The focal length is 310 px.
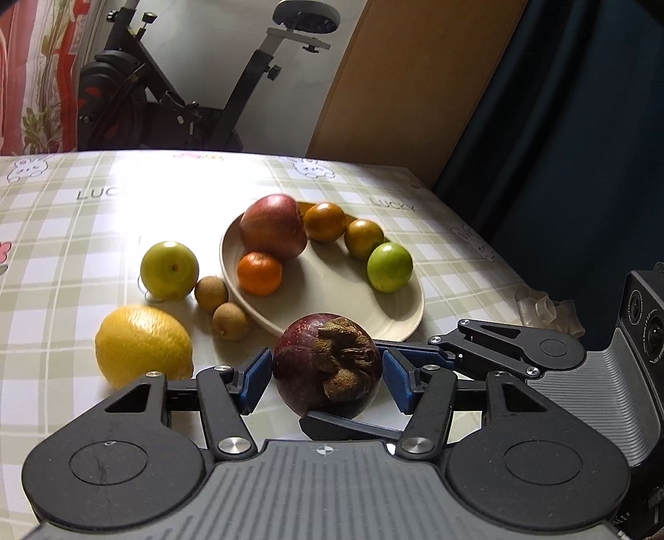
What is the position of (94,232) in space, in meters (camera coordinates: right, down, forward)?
(-0.227, -0.048, 0.240)

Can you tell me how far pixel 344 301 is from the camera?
0.29m

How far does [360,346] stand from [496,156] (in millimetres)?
631

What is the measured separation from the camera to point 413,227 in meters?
0.46

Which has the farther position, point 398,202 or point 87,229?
point 398,202

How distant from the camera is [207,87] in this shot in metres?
1.06

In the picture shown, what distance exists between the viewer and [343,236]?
35.8 cm

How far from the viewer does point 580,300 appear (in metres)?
0.41

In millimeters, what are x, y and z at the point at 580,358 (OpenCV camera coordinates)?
(142, 43, 126)

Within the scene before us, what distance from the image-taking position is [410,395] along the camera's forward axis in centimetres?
9.9

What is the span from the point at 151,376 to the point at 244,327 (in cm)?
12.5

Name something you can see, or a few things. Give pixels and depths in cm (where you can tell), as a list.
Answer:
- tangerine (259, 273): 24.1 cm
- red apple (272, 227): 25.5 cm
- lemon (143, 345): 14.0 cm
- yellow-green fruit (169, 270): 20.1 cm
- dark curtain (560, 125): 39.8 cm
- beige plate (374, 328)

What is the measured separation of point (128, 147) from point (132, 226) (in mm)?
981

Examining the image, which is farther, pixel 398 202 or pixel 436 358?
pixel 398 202

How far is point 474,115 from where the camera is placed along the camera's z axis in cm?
58.1

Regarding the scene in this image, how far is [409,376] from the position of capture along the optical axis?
0.351ft

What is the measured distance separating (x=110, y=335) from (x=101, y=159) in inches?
13.45

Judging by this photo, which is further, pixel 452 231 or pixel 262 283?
pixel 452 231
